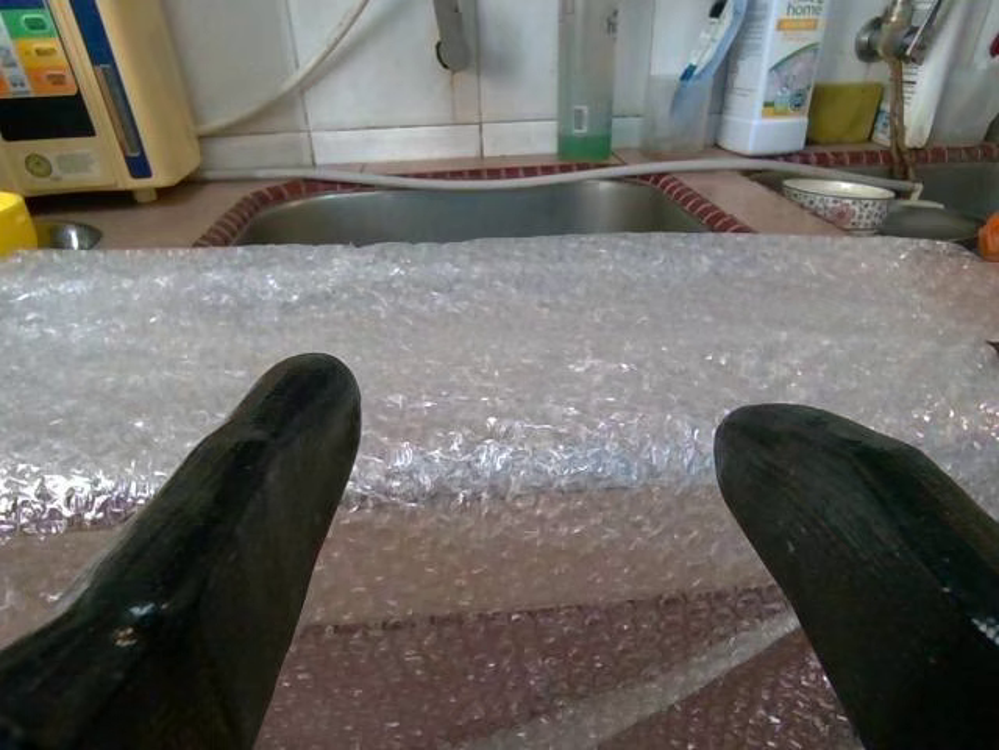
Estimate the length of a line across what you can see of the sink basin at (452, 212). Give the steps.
True size ≈ 40.0 cm
Endpoints: (251, 221), (678, 204)
Apparent size = √((678 - 251)² + (221 - 204)²) = 427 px
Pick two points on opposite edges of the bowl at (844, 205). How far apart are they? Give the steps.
True size ≈ 9.5 cm
Endpoints: (784, 192), (887, 215)
Apparent size = √((887 - 784)² + (215 - 192)²) = 106 px
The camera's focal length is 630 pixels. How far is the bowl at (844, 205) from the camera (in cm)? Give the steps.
Distance = focal length × true size / apparent size = 630 × 9.5 / 106 = 56.5 cm
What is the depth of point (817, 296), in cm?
29.8
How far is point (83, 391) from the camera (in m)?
0.249
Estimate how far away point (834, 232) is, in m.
0.457
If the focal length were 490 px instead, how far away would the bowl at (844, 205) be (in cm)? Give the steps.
Distance = focal length × true size / apparent size = 490 × 9.5 / 106 = 43.9 cm
